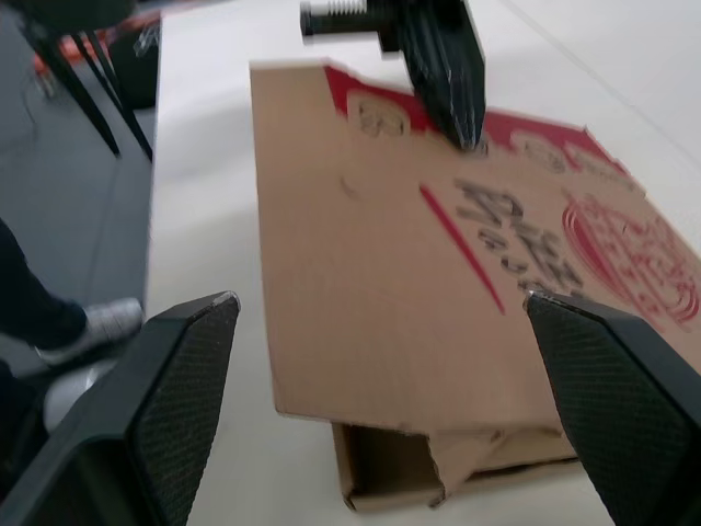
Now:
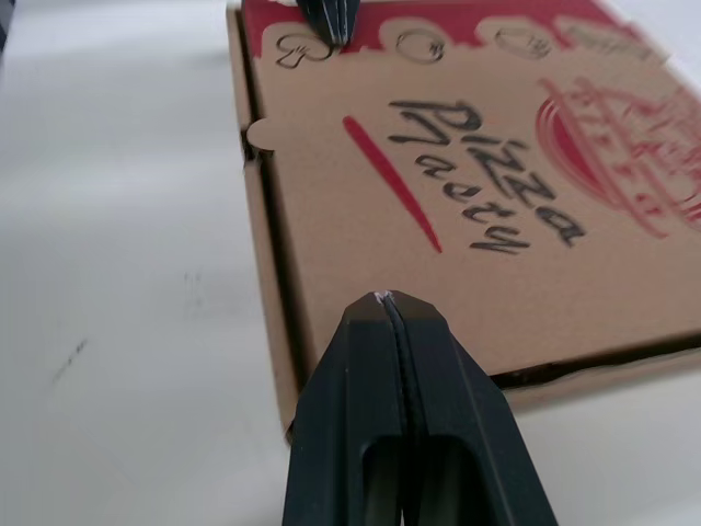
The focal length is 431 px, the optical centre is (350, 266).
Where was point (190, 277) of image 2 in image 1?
hidden
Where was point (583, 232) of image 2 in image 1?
hidden
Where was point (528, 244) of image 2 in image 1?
hidden
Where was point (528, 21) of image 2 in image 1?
[551, 143]
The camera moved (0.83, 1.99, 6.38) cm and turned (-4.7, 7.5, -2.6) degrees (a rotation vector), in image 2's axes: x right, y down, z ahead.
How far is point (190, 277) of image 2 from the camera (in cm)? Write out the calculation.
In image 1: hidden, so can't triangulate
Estimated depth ≈ 16.5 cm
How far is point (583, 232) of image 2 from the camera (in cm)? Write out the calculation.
In image 1: hidden, so can't triangulate
Estimated depth ≈ 12.6 cm
